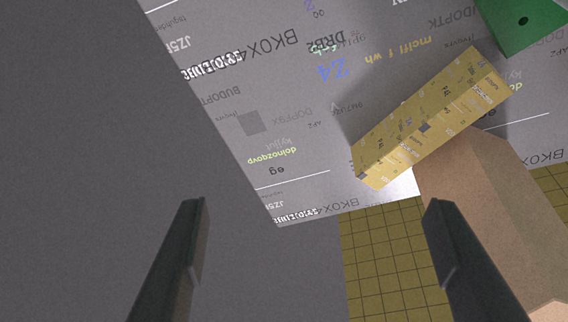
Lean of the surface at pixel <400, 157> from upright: 90 degrees
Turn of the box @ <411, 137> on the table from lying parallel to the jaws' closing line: 52 degrees
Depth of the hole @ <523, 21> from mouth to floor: 0.006 meters
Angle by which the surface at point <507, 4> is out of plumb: 90 degrees
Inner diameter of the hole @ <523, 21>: 0.005 meters
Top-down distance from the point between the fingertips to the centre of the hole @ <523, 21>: 0.122 meters
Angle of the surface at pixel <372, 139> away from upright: 0 degrees
